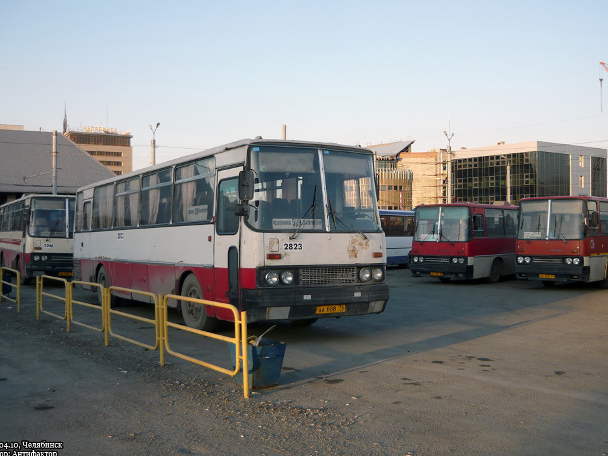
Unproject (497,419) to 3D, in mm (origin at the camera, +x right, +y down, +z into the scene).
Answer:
(1902, 1882, 6077)

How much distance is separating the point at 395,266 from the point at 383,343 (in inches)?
1008

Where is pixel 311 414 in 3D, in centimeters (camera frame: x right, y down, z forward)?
(8, 189, 629)

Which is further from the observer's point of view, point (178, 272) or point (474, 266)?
point (474, 266)

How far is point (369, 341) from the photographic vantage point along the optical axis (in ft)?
35.0

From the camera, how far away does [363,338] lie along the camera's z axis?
11.0 meters

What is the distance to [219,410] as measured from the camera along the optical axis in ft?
21.3

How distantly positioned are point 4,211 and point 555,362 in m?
24.5

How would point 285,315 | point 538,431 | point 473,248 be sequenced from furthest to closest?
point 473,248 > point 285,315 > point 538,431

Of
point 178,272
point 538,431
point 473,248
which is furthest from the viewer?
point 473,248

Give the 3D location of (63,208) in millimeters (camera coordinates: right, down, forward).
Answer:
(-8529, -682, 22167)

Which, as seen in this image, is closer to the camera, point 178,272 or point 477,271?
point 178,272

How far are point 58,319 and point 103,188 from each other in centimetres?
435

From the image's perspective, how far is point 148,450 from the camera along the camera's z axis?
5.29 meters

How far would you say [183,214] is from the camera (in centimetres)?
1202

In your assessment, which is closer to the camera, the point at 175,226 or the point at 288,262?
the point at 288,262

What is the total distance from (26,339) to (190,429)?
6597 millimetres

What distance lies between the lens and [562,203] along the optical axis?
780 inches

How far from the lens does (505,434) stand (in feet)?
18.4

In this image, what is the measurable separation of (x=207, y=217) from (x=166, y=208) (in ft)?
6.63

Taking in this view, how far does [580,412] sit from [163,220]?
8927 millimetres

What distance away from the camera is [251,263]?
9631 millimetres

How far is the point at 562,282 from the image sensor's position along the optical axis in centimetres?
2325
